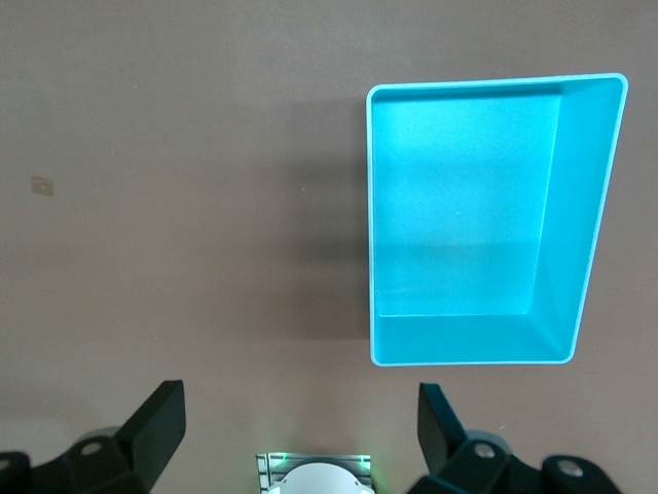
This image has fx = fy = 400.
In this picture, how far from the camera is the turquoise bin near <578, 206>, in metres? Its depth is about 0.440 metres.
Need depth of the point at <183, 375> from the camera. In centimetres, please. Roughly 62.9 centimetres.
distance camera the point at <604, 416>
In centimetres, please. 61.8 centimetres, roughly.
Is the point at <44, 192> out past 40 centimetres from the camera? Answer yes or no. yes
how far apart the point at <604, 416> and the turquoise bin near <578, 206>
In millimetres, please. About 388 millimetres apart.
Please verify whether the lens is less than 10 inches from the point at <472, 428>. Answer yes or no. no
